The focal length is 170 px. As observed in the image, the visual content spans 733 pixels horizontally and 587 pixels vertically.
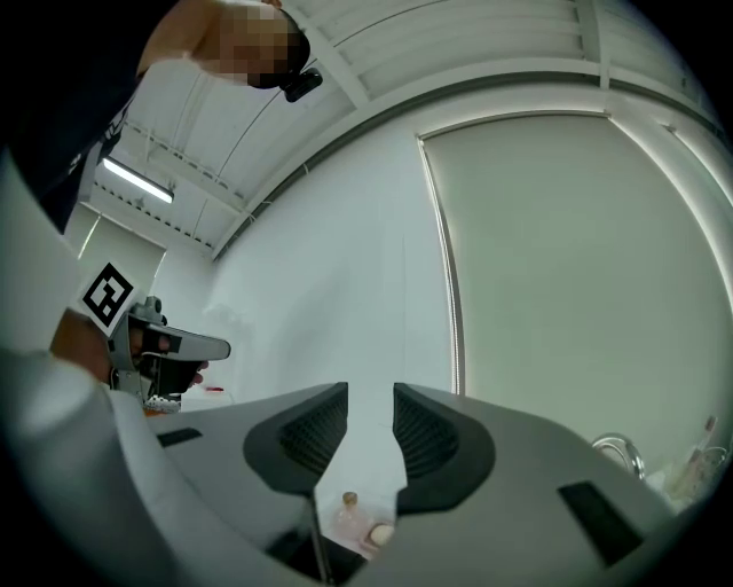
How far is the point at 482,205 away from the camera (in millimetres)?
579

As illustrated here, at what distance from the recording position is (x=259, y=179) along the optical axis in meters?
1.547

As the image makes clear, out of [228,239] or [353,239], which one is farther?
[228,239]

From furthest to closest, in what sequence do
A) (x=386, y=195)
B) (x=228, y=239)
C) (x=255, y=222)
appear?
(x=228, y=239) > (x=255, y=222) > (x=386, y=195)

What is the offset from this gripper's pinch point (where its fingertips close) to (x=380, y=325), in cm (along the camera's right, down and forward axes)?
(3.7, 2.6, 33.6)

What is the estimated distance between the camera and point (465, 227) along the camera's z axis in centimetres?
58.9

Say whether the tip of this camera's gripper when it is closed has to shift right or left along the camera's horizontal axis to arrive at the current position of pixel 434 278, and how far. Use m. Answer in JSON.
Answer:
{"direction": "right", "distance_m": 0.169}

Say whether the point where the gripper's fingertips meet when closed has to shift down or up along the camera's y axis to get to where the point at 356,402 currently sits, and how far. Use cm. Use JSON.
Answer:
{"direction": "down", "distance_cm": 22.4}

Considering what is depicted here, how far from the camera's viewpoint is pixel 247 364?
76.5 centimetres

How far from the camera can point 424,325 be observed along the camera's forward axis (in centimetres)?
38.3

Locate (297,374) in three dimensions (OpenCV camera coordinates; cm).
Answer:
(-25.0, 27.8, 54.5)

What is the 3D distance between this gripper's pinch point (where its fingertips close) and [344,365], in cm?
38.5

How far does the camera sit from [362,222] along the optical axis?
639 mm

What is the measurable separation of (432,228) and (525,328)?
0.394m

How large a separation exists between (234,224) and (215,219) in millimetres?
487

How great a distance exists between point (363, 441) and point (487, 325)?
464mm

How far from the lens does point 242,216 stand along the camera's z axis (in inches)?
72.01

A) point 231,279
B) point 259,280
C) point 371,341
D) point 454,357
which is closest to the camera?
point 454,357

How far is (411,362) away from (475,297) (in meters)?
0.307

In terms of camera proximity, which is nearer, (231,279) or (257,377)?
(257,377)

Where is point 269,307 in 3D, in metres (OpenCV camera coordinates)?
(-0.508, 0.068, 0.810)

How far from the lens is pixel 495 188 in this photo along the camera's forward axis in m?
0.569

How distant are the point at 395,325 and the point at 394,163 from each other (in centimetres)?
74.9

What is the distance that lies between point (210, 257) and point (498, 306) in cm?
418.5

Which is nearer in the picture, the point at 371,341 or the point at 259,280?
the point at 371,341

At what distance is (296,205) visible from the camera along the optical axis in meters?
1.169

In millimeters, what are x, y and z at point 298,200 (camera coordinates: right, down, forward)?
(-553, -738, 1198)
